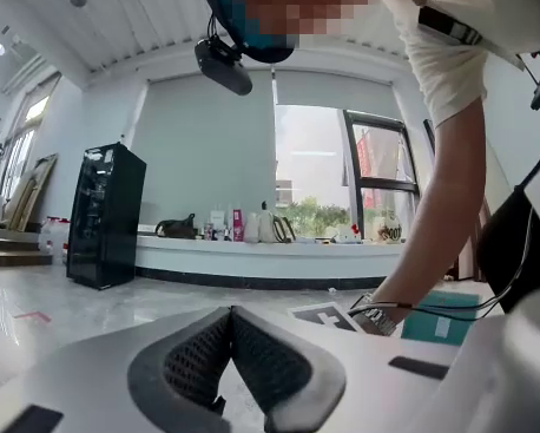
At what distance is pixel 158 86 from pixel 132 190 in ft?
5.837

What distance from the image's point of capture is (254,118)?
187.4cm

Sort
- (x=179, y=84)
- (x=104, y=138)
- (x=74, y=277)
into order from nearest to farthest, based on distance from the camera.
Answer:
(x=74, y=277)
(x=104, y=138)
(x=179, y=84)

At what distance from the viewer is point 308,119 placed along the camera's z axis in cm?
201.6

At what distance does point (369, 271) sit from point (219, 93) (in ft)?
8.238

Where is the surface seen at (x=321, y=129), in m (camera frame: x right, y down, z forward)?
(0.630, -1.022, 2.021)

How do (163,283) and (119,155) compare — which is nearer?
(119,155)

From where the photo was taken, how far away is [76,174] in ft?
4.494

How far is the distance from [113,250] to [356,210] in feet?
7.304

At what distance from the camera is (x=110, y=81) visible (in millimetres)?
1582

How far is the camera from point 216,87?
1.888m

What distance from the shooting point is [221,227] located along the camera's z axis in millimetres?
1590

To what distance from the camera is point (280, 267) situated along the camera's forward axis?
1.475 m

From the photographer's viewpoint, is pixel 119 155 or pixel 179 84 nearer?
pixel 119 155

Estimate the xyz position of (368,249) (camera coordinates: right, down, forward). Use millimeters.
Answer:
(889, 285, 1545)

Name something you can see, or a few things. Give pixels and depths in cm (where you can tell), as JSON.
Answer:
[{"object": "teal folder", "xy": [439, 319]}, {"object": "black cabinet", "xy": [104, 216], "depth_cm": 85.7}]

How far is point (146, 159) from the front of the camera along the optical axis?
1659 mm

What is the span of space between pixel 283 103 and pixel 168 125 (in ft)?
4.577
